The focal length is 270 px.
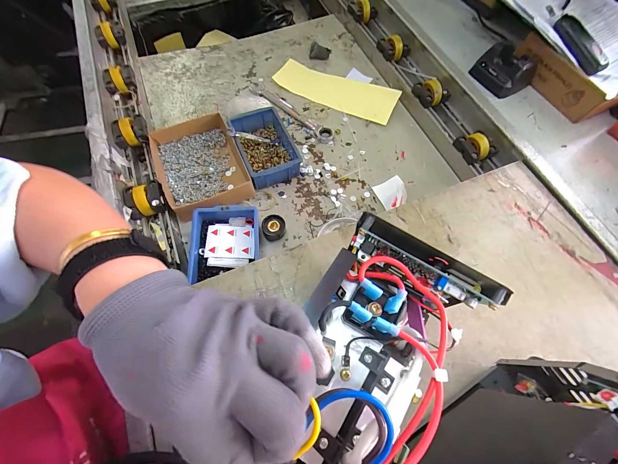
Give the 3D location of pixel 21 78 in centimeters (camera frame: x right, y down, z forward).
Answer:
(-127.6, -67.7, 120.3)

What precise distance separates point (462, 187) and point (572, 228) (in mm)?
157

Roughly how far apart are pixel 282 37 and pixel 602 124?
26.63 inches

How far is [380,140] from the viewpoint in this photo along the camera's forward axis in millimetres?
550

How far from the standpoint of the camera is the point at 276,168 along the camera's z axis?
0.457 metres

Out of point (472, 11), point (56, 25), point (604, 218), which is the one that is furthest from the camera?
point (56, 25)

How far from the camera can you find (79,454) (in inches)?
10.97

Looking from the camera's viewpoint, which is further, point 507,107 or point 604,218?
point 507,107

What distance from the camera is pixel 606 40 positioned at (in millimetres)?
503

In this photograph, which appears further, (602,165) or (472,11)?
(472,11)

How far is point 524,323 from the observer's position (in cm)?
33.4

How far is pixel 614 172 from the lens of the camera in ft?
1.409

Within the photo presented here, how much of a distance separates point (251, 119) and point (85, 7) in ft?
1.481

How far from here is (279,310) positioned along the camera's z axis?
160mm

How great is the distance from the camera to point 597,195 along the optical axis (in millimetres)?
413

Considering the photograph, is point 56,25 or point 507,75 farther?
point 56,25

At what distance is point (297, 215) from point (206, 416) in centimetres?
37.7

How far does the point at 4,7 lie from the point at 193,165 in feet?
4.068

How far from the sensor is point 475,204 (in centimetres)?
40.4

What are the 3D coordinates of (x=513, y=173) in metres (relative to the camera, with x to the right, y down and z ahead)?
(0.323, -0.092, 0.430)

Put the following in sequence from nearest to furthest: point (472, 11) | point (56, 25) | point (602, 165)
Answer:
point (602, 165)
point (472, 11)
point (56, 25)

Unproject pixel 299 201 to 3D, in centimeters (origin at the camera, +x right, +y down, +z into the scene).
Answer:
(-1.8, -5.5, 49.3)

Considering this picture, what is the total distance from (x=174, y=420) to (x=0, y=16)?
166.6 cm
